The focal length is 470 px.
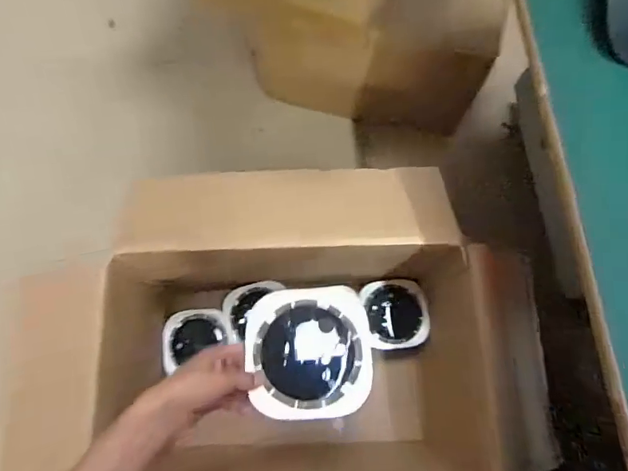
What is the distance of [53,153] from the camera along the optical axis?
0.899 m

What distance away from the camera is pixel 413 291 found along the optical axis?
965 mm

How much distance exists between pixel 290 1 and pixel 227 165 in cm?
43.0

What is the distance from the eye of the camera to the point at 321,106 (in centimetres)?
119.1

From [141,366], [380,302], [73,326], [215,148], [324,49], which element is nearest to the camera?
[141,366]

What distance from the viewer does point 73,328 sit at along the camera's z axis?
853 mm

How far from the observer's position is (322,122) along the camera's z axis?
1.236 metres

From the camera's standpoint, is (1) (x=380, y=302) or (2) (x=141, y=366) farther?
(1) (x=380, y=302)

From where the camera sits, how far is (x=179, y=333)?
0.936 meters

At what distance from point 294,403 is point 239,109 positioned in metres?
0.882

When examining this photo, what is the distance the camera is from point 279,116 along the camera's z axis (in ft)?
4.040

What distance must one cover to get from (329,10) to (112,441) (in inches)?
37.82

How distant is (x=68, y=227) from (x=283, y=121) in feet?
1.951

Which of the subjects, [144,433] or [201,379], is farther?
[201,379]

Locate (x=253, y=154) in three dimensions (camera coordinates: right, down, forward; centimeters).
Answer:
(-16.4, -21.9, 126.3)

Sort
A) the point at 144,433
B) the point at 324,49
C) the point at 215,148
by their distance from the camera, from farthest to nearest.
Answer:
the point at 215,148
the point at 324,49
the point at 144,433

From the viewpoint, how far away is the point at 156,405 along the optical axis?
453 mm

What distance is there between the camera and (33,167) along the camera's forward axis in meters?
0.853

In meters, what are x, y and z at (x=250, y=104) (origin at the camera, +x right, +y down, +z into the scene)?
(-0.162, -0.337, 1.205)

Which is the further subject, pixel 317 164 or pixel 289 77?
pixel 317 164

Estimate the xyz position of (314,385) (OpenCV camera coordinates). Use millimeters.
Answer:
(1, 165, 512)

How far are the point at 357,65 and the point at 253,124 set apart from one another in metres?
0.311

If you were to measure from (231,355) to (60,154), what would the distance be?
64.9cm
